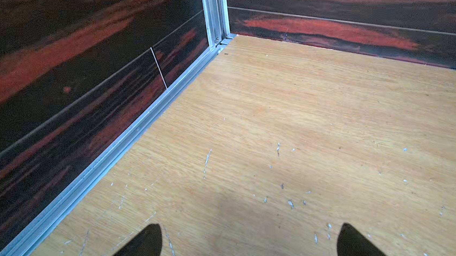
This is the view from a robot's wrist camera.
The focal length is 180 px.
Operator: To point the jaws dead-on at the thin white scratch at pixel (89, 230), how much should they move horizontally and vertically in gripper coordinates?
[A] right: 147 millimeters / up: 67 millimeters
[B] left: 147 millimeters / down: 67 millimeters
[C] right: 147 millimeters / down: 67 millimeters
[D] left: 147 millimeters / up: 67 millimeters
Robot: B
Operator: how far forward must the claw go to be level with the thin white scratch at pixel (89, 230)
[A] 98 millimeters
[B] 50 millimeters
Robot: B
